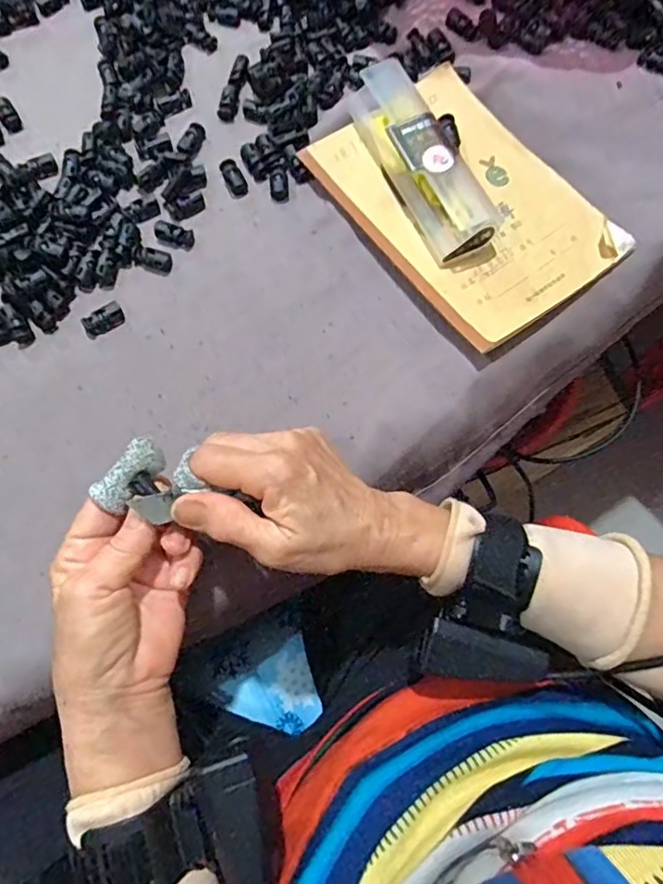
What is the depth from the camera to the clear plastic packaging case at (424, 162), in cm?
40.7
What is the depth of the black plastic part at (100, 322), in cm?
39.0
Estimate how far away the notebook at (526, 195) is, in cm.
41.3
